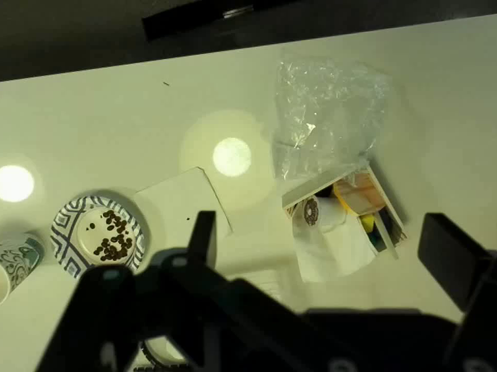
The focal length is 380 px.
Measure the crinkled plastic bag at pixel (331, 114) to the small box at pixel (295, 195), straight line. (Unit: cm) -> Roughly 12.7 cm.
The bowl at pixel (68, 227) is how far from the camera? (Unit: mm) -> Roughly 612 mm.
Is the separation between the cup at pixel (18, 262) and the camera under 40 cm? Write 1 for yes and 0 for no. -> 0
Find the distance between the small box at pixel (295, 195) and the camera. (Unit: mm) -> Roughly 542 mm.
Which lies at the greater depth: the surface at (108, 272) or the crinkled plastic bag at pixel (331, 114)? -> The crinkled plastic bag at pixel (331, 114).
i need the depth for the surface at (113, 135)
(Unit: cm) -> Roughly 58.6 cm.
